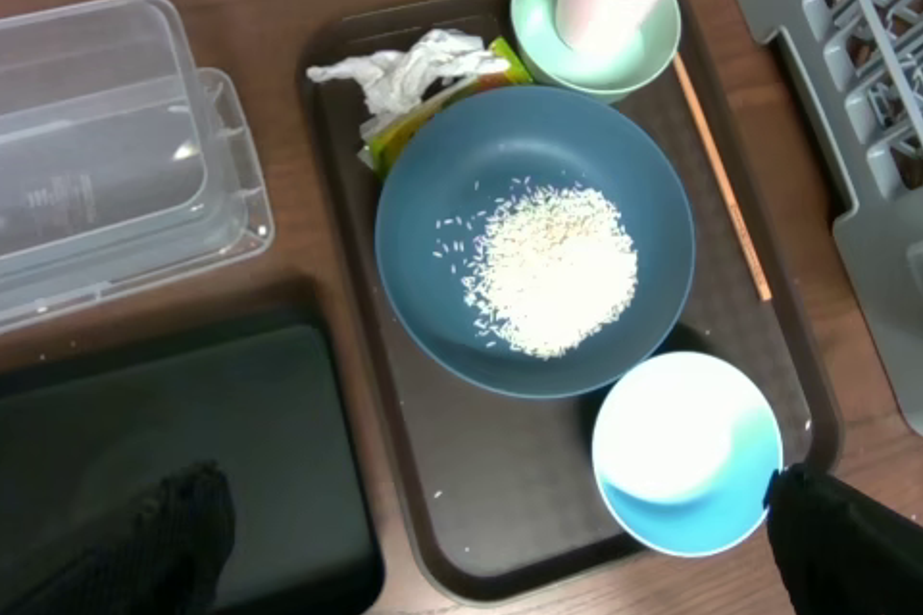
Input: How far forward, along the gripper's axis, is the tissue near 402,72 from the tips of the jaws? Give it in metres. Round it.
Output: 0.36 m
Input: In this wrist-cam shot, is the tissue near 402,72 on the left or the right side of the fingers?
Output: left
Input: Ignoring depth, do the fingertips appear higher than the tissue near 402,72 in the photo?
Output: no
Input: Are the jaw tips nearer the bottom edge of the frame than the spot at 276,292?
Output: yes
